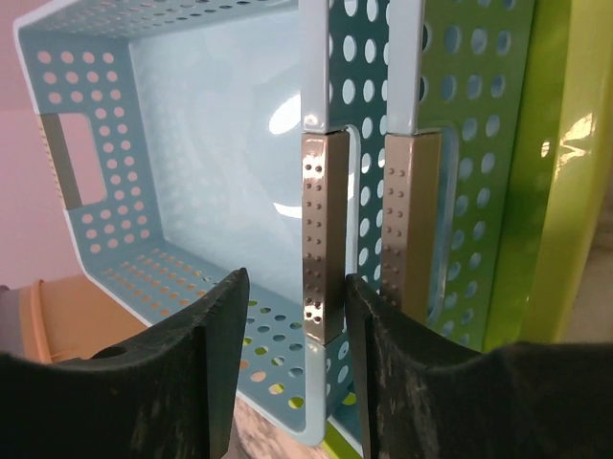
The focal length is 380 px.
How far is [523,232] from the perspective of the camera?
162 mm

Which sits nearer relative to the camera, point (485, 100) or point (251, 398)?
point (485, 100)

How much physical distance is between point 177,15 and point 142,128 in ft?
0.457

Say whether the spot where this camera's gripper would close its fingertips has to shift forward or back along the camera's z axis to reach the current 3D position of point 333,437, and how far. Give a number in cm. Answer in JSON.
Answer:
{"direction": "forward", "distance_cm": 4.1}

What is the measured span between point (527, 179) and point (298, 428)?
0.508 ft

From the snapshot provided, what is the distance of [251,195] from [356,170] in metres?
0.166

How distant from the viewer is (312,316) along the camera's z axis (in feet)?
0.463

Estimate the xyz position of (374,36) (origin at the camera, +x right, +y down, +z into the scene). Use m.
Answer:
(0.021, -0.062, 0.117)

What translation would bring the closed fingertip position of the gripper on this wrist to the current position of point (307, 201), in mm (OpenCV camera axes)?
(5, -30, -23)

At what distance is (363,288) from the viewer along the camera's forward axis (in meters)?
0.120

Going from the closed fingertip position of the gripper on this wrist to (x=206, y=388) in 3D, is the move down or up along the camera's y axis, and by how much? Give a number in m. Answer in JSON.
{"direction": "down", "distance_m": 0.020}

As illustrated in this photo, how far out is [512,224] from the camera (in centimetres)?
16.4

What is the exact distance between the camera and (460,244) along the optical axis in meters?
0.146

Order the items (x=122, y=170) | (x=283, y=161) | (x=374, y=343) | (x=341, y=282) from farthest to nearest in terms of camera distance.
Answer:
(x=122, y=170) > (x=283, y=161) > (x=341, y=282) > (x=374, y=343)

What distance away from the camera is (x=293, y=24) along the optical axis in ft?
0.687

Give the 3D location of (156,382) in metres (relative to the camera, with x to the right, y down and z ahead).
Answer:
(-0.027, 0.026, 0.065)

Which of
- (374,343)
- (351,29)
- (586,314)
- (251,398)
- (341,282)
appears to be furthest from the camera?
(251,398)

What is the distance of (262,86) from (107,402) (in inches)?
8.78

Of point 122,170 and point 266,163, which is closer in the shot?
point 266,163

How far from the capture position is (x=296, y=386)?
0.209 meters

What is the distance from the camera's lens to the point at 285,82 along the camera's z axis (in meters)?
0.228

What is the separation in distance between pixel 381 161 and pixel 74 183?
0.281m

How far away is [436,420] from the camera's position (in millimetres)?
51

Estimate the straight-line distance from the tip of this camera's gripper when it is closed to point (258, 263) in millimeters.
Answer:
153

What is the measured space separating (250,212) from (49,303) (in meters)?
0.278

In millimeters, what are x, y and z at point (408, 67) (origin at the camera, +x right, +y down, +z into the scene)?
(26, -43, 97)

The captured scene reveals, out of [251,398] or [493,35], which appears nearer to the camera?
[493,35]
